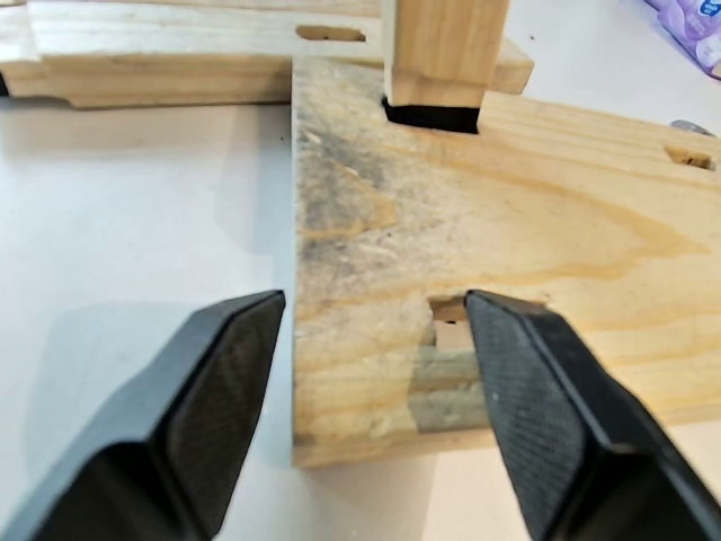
[request] What's the depth to point [488, 268]? (in inches) A rough figure will do.
[reply] 4 in
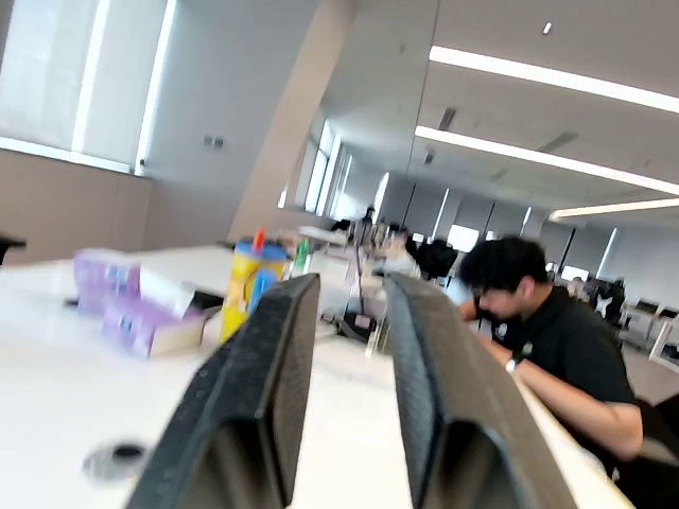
[request] What's the depth to point [577, 331]? (in inches) A rough figure will do.
[reply] 32 in
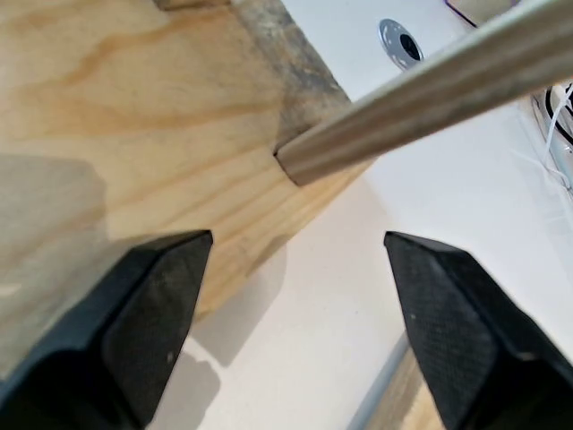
[request] What's the depth to point [291, 176]? (in inches) A rough figure will do.
[reply] 5 in
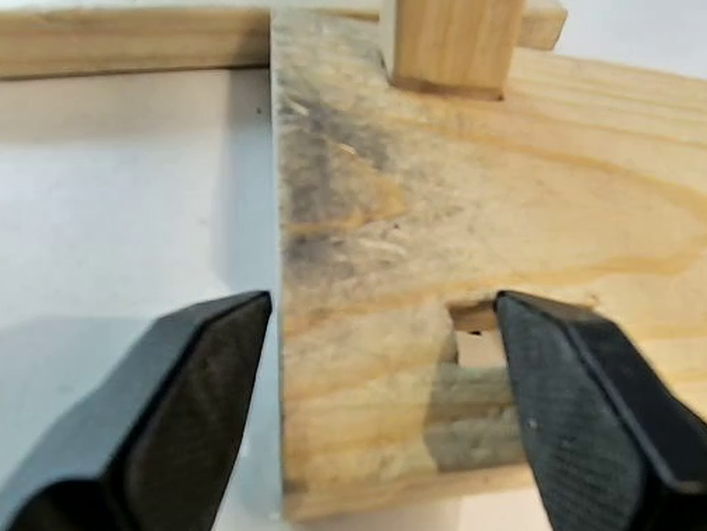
[request] What's the depth to point [401, 173]? (in inches) A rough figure will do.
[reply] 5 in
